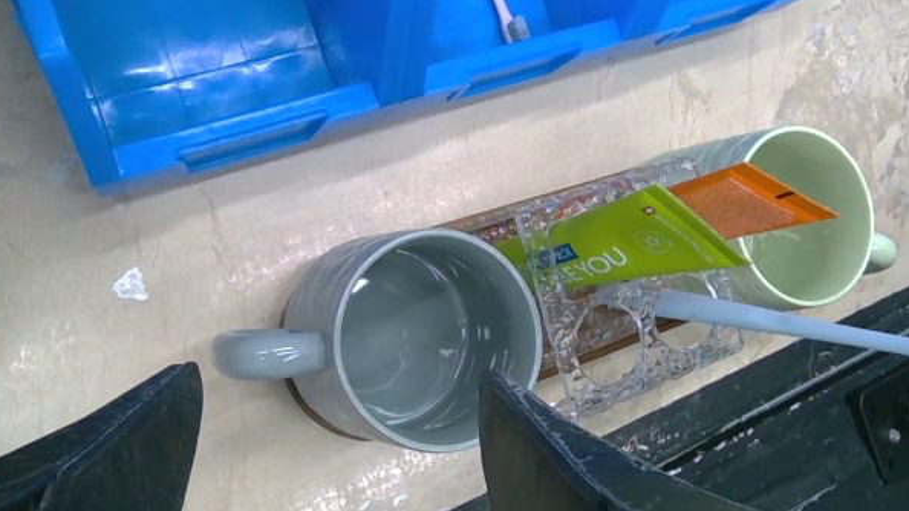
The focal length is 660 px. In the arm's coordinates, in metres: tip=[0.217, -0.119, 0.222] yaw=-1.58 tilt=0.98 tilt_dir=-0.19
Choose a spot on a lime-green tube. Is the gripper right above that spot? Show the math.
Lime-green tube: at (640, 237)
Where the gripper would land: (273, 366)
Error right in the image ≈ 0.130 m
Error up in the image ≈ 0.049 m
Image right, in the arm's axes = (cos(yaw), sin(yaw)) = (cos(-1.58), sin(-1.58)) = (-0.009, -1.000)
Image up, in the arm's axes = (-sin(yaw), cos(yaw)) = (1.000, -0.009)
Move = error right * image right + error up * image up = 0.130 * (-0.009, -1.000) + 0.049 * (1.000, -0.009) = (0.048, -0.130) m
Target = tip + move = (0.217, -0.119) + (0.048, -0.130) = (0.265, -0.249) m
Length of the move = sqrt(0.048^2 + (-0.130)^2) = 0.139 m
Lined up (within 0.02 m)? 0.139 >= 0.02, so no
